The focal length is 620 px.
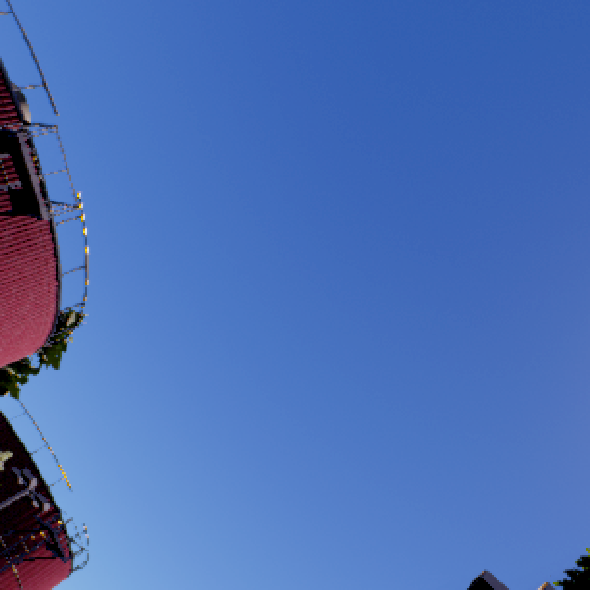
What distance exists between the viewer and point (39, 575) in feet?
116

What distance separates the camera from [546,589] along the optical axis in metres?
9.81

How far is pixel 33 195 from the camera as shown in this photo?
19.4 metres

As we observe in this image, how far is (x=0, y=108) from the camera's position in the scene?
1999 cm

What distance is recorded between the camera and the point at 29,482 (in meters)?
27.5

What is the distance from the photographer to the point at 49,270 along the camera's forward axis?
74.1 feet

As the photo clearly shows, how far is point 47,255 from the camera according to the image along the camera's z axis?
2217 centimetres

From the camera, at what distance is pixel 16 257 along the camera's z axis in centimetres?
2133

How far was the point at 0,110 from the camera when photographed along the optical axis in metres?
20.0
